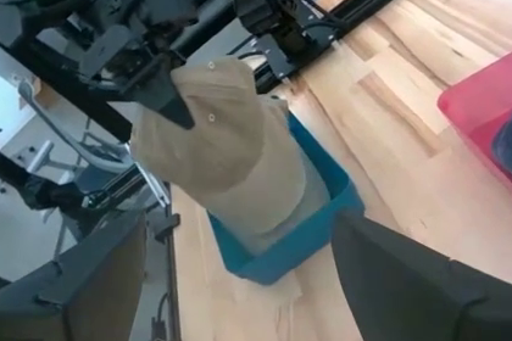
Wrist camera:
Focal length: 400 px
the blue bin seen at (288, 244) L-R distance from jaws	9 cm to the right.
tool tip to the hat seen at (227, 150)	33 cm.
gripper advance needed to reach the blue bin seen at (288, 244)	32 cm.
the blue bin seen at (288, 244) height off gripper centerline, wrist view	21 cm down.
